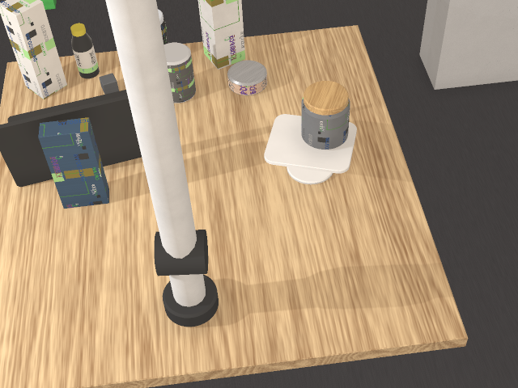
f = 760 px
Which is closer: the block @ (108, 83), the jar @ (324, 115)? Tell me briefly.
The jar, I think.
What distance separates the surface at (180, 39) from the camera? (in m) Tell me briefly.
2.99 m from the camera.
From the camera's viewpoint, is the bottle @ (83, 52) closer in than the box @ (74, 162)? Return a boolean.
False
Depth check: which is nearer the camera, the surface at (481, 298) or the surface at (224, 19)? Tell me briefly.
Should be the surface at (224, 19).
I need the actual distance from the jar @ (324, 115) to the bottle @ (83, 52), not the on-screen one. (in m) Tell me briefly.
I get 0.60 m.
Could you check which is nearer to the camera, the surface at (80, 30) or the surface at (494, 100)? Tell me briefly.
The surface at (80, 30) is closest.
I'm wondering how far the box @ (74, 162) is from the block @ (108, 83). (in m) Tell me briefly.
Straight line: 0.33 m.
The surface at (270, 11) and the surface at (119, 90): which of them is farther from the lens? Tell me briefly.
The surface at (270, 11) is farther.
